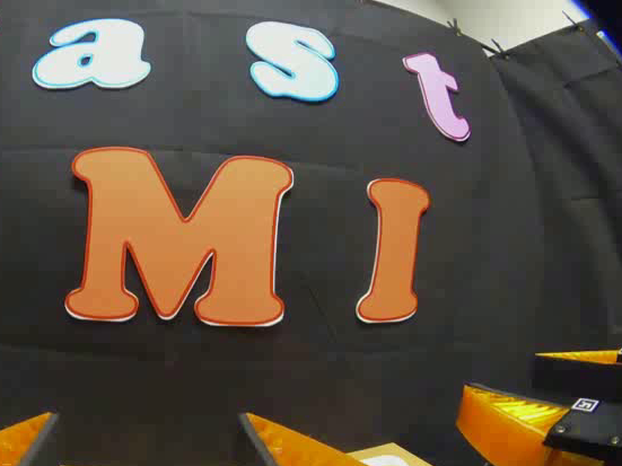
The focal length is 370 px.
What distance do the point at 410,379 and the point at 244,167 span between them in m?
0.61

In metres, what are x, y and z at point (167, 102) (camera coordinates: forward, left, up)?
(0.569, 0.229, 0.270)

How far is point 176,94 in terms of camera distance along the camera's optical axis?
1.895 ft

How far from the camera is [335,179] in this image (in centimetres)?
67.7

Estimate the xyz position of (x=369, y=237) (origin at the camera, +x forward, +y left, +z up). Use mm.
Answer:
(691, -114, -7)

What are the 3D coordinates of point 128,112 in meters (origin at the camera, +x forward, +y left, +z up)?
(0.538, 0.292, 0.249)

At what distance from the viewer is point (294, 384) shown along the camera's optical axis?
644 millimetres

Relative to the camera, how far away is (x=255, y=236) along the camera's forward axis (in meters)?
0.60

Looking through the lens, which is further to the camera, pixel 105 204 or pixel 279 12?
pixel 279 12

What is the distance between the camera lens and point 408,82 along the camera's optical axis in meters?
0.79

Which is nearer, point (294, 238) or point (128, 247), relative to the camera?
point (128, 247)

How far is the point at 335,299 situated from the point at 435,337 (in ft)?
0.96

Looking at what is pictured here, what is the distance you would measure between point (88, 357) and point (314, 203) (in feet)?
1.66

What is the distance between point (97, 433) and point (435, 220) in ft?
2.76

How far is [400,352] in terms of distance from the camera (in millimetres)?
719

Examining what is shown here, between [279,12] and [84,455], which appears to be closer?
[84,455]

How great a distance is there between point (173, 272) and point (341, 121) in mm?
459

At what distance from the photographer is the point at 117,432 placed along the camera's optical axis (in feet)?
1.66

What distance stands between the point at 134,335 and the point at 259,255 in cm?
25.9

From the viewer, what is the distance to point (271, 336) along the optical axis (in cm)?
61.8

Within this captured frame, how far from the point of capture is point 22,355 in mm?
435
